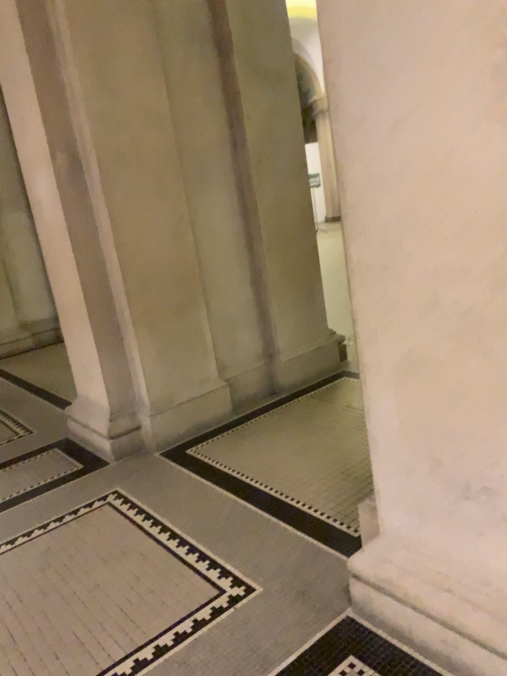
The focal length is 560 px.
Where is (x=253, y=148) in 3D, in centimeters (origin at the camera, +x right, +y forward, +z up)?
(1, 381, 124)

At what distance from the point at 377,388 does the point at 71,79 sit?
247 cm

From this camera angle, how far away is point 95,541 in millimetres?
2582

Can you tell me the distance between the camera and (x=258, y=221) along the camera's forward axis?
390 centimetres

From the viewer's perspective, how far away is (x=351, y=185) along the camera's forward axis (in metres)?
1.55

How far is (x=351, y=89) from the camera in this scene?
147 centimetres

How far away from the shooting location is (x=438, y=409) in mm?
1521

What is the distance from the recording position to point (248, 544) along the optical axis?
7.81 ft

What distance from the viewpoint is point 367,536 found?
208 cm

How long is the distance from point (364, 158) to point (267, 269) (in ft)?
8.21

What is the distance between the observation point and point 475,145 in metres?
1.25

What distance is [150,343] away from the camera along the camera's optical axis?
340 cm

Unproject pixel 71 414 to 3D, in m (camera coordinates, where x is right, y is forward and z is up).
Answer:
(-1.19, 3.70, -0.55)

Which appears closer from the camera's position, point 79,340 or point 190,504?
point 190,504

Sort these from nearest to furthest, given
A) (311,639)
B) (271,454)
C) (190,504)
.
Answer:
(311,639) → (190,504) → (271,454)

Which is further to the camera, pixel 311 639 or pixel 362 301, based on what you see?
pixel 311 639

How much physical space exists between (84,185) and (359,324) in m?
2.13

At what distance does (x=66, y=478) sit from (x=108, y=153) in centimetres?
188

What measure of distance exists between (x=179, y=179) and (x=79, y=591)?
234 cm

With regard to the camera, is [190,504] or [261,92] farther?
[261,92]

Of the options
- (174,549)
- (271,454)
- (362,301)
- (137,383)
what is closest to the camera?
(362,301)

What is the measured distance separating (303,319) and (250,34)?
1983mm

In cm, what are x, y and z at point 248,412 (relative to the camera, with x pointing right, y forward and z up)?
(-3, 387, -56)
